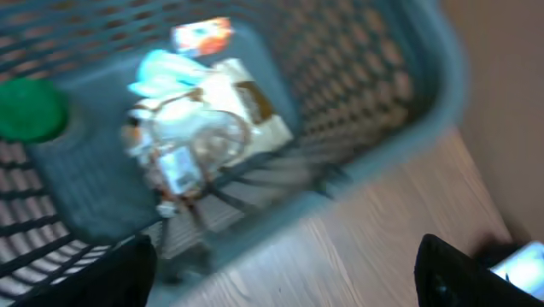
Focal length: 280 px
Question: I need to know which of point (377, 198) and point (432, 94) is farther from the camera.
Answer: point (377, 198)

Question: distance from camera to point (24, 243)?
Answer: about 26.3 cm

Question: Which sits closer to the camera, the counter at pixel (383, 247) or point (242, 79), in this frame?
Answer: point (242, 79)

